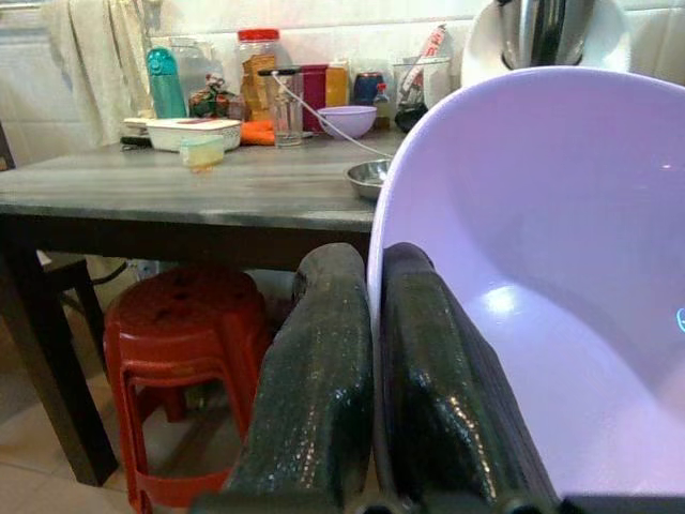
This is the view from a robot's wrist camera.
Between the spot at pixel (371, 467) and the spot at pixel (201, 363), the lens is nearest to the spot at pixel (371, 467).
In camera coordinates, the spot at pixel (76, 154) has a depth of 97.1 centimeters.
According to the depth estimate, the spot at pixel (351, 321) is 6.6 centimeters from the camera.
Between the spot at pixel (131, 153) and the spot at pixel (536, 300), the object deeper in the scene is the spot at pixel (131, 153).
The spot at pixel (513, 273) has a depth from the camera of 14.2 centimeters.
